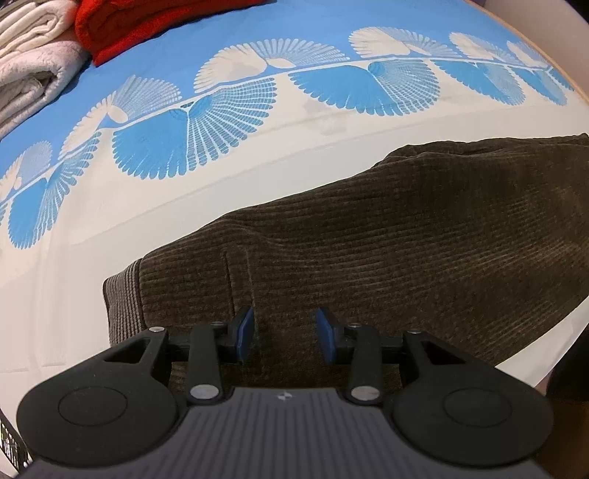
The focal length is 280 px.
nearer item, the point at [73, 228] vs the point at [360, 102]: The point at [73, 228]
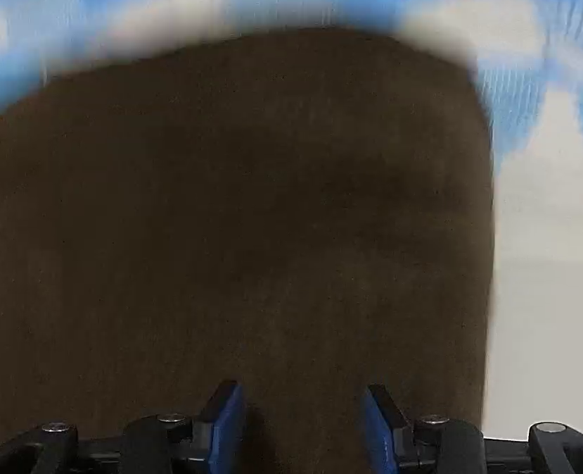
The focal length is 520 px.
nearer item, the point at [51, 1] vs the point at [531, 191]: The point at [531, 191]
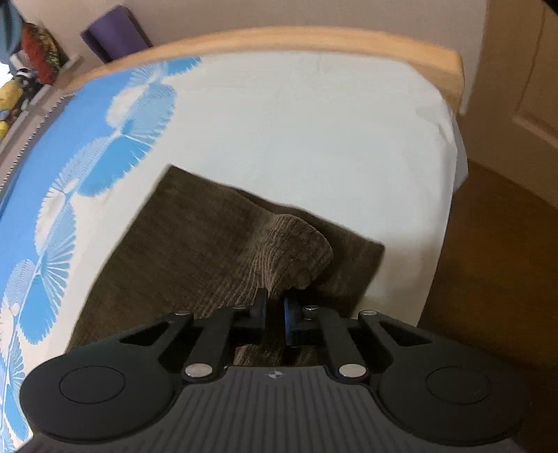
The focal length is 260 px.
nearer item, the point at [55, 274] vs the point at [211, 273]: The point at [211, 273]
